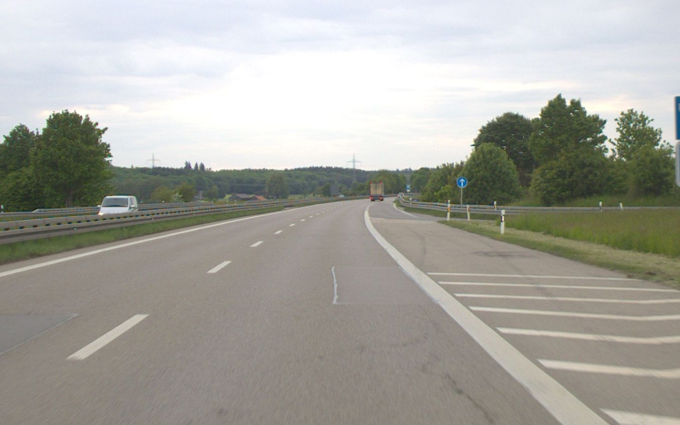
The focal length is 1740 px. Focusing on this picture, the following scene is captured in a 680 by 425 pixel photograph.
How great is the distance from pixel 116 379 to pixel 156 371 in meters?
0.64

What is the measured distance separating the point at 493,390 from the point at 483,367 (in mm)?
1722

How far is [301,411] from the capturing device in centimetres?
1209

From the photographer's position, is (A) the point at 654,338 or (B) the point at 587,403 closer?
(B) the point at 587,403

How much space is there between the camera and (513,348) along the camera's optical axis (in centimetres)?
1703

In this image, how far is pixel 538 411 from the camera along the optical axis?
12151mm

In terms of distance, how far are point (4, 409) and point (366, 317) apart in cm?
914

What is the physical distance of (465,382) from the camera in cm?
1399

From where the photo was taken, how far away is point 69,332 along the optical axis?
18522 mm

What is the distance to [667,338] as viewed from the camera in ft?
59.5

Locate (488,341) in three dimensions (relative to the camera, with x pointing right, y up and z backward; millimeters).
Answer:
(1514, -1310, -17730)

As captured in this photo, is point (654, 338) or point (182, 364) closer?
point (182, 364)

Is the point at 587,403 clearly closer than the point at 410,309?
Yes

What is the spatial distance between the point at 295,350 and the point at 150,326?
10.8 ft

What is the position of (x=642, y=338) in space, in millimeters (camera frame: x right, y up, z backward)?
(3151, -1304, -18166)

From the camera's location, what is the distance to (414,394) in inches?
523

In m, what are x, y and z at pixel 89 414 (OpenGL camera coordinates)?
(-1.70, -1.36, -11.86)

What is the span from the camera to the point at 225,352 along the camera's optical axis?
16.6 m

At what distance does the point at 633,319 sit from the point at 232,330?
5.08m

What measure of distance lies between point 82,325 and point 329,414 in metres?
7.92

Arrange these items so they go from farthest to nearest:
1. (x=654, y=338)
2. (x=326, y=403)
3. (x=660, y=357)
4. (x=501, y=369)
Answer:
(x=654, y=338) → (x=660, y=357) → (x=501, y=369) → (x=326, y=403)

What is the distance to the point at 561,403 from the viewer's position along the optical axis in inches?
494

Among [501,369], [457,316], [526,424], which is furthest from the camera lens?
[457,316]
